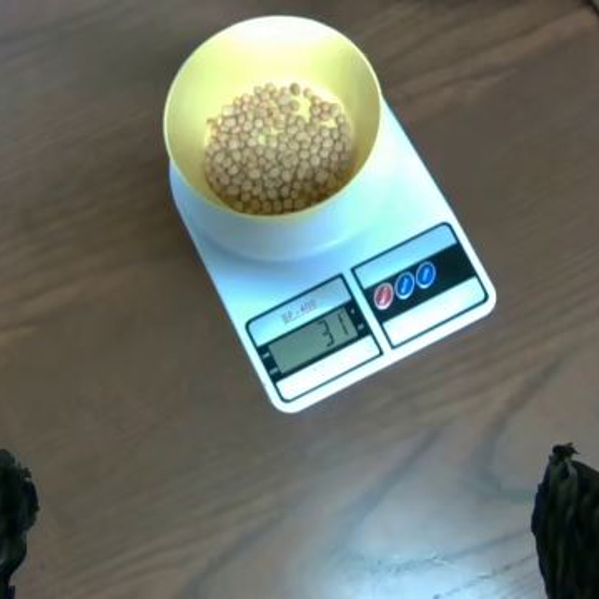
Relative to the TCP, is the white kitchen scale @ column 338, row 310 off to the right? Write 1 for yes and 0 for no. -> 1
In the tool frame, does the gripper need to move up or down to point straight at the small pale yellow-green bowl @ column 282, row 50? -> up
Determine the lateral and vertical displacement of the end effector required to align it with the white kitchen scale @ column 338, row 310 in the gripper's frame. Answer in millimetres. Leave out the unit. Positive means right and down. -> (30, 78)
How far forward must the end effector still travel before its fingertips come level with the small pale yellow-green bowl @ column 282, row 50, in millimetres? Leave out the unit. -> 268
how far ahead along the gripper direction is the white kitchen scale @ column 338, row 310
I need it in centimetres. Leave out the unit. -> 22.2
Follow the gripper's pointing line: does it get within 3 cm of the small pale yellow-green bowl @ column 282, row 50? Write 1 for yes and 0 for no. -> 0
